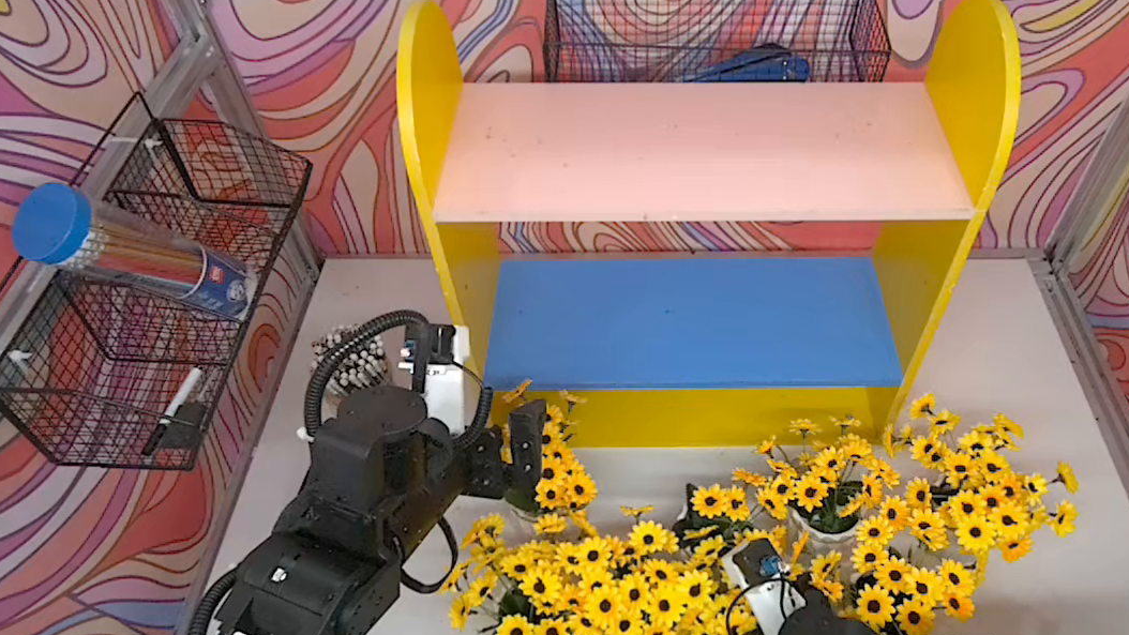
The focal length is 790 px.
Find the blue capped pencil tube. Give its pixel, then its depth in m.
(54, 224), 0.640 m
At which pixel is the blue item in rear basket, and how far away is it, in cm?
(776, 62), 87.8 cm
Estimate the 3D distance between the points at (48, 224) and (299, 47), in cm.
44.6
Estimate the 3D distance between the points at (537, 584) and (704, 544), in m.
0.17
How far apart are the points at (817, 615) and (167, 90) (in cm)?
86.2
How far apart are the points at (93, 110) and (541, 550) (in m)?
0.62
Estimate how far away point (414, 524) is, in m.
0.58
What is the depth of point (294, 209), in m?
0.91
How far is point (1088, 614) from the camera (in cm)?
88.3
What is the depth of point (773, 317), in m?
0.96
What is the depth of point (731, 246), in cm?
126.6
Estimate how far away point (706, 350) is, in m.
0.93
